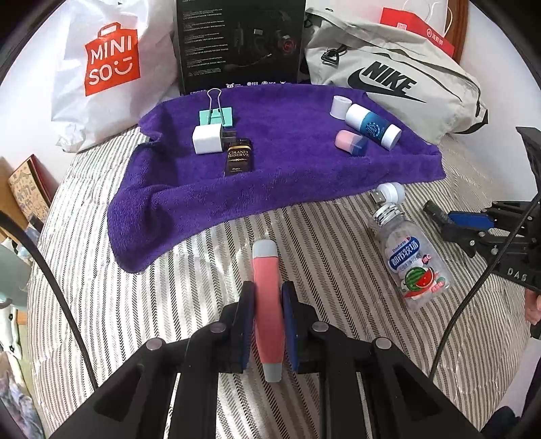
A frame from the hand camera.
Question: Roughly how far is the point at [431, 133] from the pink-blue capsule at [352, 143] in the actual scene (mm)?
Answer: 239mm

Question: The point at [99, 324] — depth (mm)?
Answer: 108mm

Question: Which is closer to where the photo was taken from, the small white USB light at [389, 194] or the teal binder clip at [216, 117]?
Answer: the small white USB light

